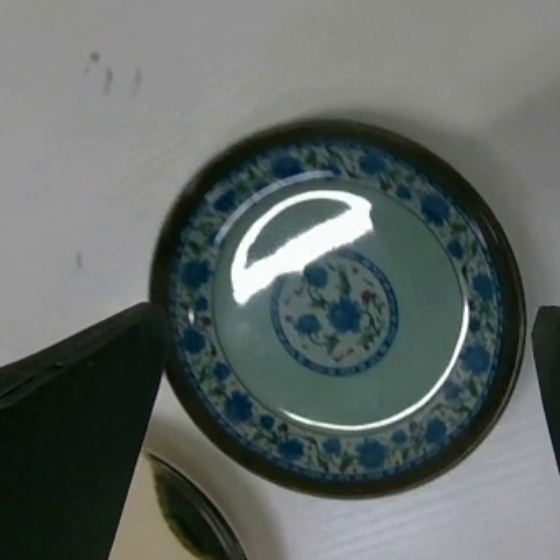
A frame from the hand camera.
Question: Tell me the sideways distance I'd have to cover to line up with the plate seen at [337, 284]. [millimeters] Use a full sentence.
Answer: Centering the tool tip on the plate seen at [337, 284] calls for a sideways translation of 9 mm left.

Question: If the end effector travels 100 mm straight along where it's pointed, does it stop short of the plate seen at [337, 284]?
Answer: no

